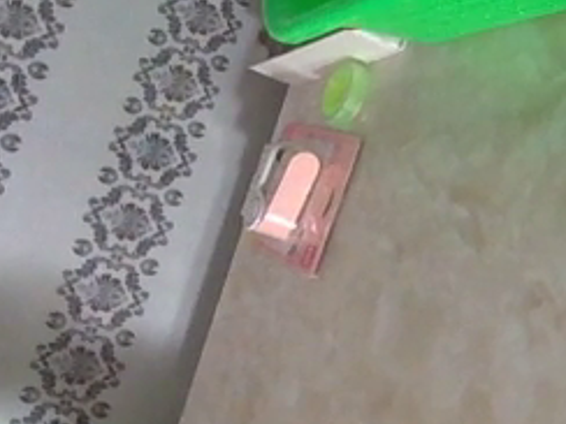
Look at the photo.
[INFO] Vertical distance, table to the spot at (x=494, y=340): 0 cm
